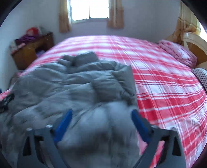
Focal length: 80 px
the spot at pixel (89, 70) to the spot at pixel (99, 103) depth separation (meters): 0.094
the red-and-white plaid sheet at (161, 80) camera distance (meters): 0.266
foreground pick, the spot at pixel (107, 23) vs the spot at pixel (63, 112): spot at pixel (63, 112)
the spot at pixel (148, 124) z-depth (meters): 0.071
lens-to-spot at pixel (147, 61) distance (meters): 0.384
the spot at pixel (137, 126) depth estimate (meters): 0.085
